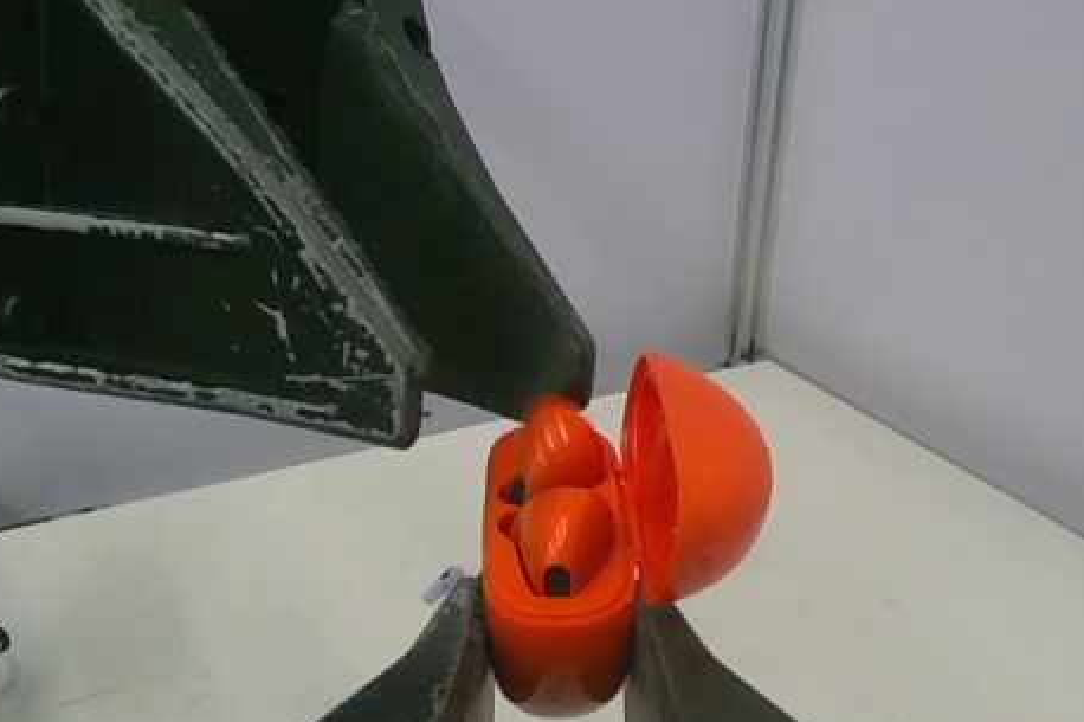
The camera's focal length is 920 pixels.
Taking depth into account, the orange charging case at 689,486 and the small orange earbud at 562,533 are 1.8 centimetres apart.
